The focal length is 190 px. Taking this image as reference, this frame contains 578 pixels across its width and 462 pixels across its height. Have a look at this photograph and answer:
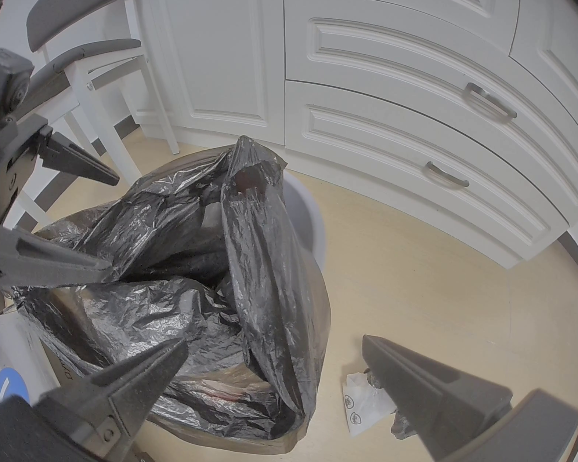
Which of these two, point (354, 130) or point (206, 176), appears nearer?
point (206, 176)

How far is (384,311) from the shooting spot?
13.66 inches

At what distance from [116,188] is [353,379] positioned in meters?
0.910

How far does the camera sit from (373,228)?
46.4 cm

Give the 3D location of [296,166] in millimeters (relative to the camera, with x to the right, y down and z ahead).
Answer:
(24, -192, 554)

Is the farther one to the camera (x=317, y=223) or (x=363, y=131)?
(x=363, y=131)

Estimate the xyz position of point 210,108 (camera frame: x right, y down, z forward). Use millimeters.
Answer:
(-232, -380, 500)

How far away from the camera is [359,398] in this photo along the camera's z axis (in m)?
0.219

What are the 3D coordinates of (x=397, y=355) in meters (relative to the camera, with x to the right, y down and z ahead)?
(0.047, 0.051, 0.065)

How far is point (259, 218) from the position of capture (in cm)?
9.4

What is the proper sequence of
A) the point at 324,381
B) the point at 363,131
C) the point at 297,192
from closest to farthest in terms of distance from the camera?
the point at 297,192 → the point at 324,381 → the point at 363,131

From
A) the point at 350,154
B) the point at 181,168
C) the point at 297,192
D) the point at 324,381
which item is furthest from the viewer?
the point at 350,154

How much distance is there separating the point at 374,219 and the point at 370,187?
86mm

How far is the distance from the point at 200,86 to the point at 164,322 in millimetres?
618

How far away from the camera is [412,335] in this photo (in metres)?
0.317

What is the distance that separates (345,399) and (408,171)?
0.477 metres

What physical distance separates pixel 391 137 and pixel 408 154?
0.172 ft

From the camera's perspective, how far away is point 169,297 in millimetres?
109

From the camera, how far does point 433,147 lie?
1.084ft

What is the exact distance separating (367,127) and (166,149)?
74.9 cm

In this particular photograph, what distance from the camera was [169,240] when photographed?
124mm

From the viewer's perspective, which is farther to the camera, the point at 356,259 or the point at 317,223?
the point at 356,259

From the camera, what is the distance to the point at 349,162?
1.509 ft
